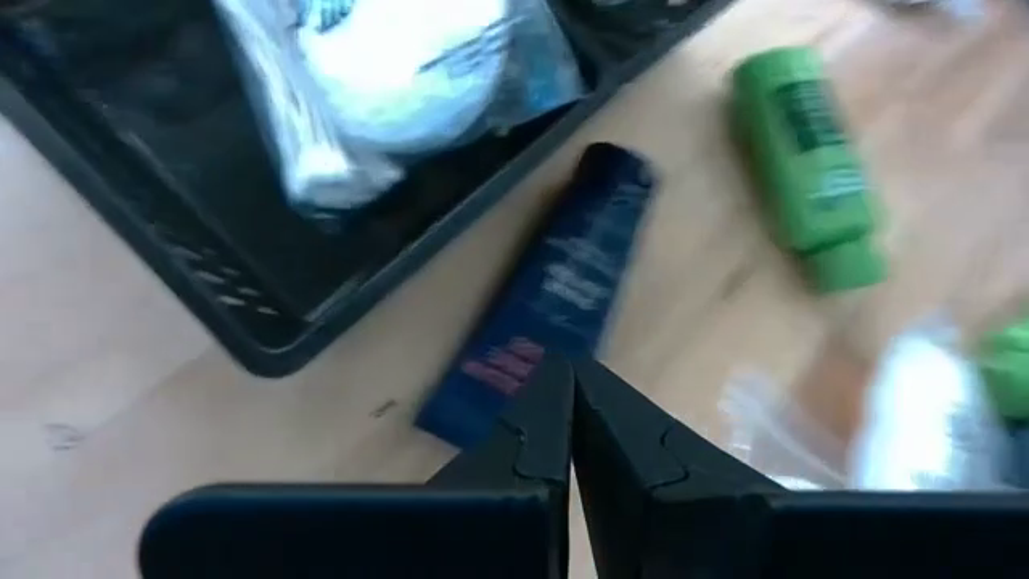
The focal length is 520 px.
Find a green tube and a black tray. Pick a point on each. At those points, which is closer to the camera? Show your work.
Green tube: at (788, 119), depth ≈ 20.5 cm
Black tray: at (277, 280), depth ≈ 15.6 cm
Comparison: 15.6 < 20.5
Closer: black tray
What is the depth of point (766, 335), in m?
0.204
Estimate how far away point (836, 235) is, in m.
0.196
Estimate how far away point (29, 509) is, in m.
0.126
